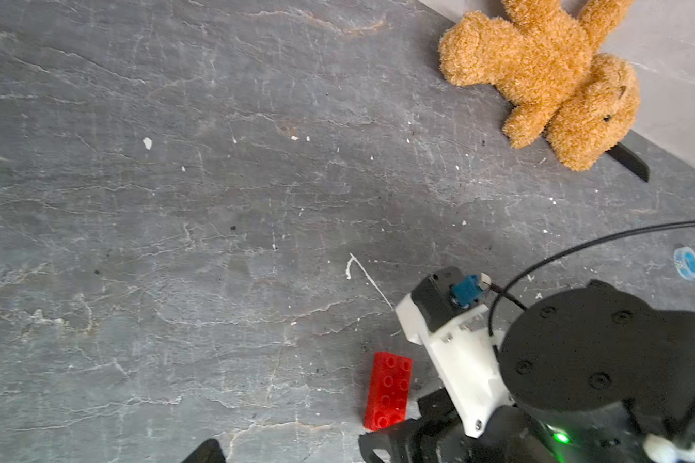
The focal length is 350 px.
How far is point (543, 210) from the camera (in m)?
0.482
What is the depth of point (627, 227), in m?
0.553
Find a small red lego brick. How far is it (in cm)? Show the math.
Location: (392, 367)
Opposite edges: (369, 390), (408, 396)
Size in pixels = sqrt((408 - 369)^2 + (396 - 390)^2) = 39 px
True size ≈ 3.6 cm
Depth = focal length * true size / size in pixels = 350 * 3.6 / 39 = 32.3 cm
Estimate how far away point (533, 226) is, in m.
0.465
